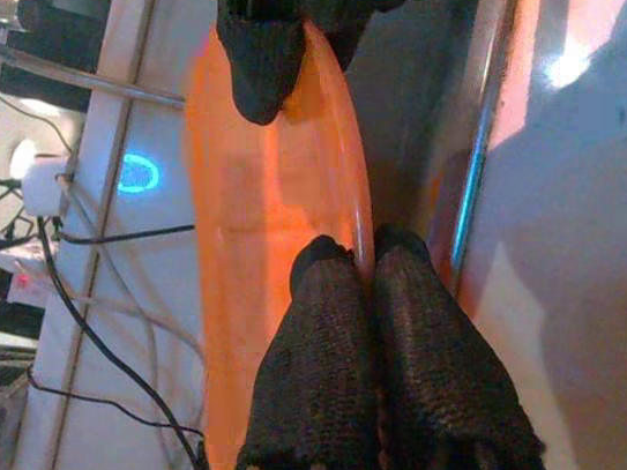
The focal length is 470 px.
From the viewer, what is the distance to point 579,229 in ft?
0.319

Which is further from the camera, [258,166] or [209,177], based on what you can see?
[209,177]

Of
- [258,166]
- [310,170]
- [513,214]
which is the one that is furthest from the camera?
[258,166]

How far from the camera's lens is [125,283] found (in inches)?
21.92

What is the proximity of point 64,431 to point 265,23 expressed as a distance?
1.923 ft

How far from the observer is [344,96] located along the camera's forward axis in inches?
4.24

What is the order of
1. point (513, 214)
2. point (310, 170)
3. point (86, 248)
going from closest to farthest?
point (513, 214) < point (310, 170) < point (86, 248)

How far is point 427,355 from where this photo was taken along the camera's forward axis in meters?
0.063

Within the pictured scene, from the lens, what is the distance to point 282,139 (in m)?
0.174

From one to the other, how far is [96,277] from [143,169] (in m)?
0.139

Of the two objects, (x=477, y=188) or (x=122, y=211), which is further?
(x=122, y=211)

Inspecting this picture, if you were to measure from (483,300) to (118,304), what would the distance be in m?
0.516

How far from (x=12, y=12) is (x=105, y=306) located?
1.110ft

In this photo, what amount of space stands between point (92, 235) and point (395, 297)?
525 millimetres

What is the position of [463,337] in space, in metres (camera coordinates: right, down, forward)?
(0.021, 0.015, 0.066)

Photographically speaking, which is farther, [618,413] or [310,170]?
[310,170]

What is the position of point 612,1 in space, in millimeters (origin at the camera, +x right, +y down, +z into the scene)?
(67, -52, 99)

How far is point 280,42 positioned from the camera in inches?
4.84

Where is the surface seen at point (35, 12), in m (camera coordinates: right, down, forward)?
(-0.202, -0.162, 0.333)

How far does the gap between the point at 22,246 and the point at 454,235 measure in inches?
22.57

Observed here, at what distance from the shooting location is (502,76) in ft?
0.430

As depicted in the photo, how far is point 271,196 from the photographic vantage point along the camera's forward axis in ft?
0.626

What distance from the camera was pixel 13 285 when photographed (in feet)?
1.853
